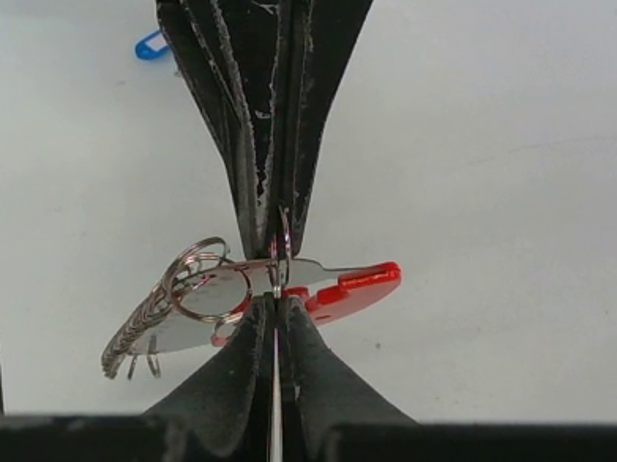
**Question:** Range to pixel [524, 169] (centimetres)? Roughly is fine. Format: JSON
**Answer:** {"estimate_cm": 54}

**Question:** Quick one: depth of pixel [398, 369] (centimetres)? Roughly is fine. Format: JSON
**Answer:** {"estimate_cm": 44}

**Question:** Measure the straight-line distance from pixel [215, 202] to pixel [398, 369]. Give it in centimetres. Roughly is fine. Format: JSON
**Answer:** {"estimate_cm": 18}

**Question:** How far is pixel [275, 174] from where the picture was taken (centimetres)? Roughly is fine. Format: JSON
**Answer:** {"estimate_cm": 15}

**Question:** From where this photo was taken, how far away is pixel [614, 257] (centimetres)? Roughly is fine. Format: JSON
**Answer:** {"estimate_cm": 54}

